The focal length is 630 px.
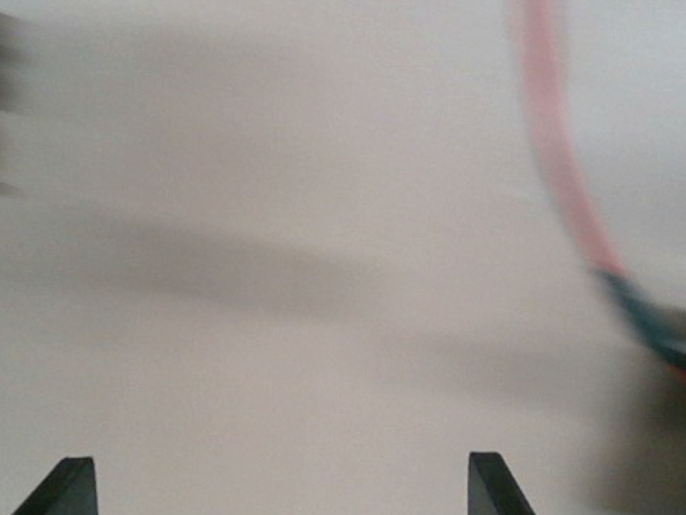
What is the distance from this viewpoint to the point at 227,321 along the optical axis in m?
0.296

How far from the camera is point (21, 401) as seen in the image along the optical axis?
1.024 ft

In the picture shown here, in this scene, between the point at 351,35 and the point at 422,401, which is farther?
the point at 422,401

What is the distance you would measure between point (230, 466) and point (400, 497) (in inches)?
3.49

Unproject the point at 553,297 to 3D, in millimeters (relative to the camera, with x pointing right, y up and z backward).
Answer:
(95, -18, -291)

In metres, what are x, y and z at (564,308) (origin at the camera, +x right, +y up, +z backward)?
(0.101, -0.023, -0.293)

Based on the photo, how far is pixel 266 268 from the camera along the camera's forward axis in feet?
0.940

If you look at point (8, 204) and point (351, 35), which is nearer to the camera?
point (351, 35)

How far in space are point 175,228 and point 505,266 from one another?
0.489 ft

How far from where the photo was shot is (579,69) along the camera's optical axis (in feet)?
0.837

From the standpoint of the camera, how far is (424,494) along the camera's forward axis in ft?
1.083

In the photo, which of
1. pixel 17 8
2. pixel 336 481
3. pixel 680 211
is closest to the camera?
pixel 17 8

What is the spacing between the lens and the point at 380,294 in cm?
29.1

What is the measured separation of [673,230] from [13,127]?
0.291 meters

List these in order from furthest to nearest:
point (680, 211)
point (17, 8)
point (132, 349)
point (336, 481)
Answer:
point (336, 481) > point (132, 349) > point (680, 211) > point (17, 8)

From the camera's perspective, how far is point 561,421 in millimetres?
313

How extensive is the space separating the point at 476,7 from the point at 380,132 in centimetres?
6.2

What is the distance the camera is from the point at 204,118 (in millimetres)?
263

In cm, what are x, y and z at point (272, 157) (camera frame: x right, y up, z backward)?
(-3.0, 4.3, -26.9)

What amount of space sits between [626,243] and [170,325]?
21.1 cm

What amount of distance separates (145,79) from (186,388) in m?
0.148

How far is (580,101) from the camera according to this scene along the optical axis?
0.260 meters

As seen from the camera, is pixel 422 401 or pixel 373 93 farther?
pixel 422 401
